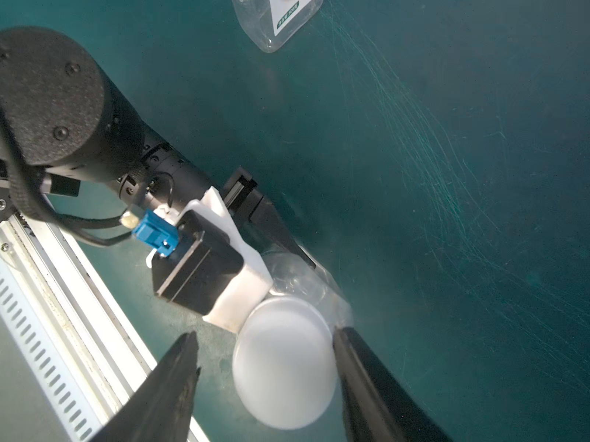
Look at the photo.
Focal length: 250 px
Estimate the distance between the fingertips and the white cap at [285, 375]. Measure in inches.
Approximately 0.5 in.
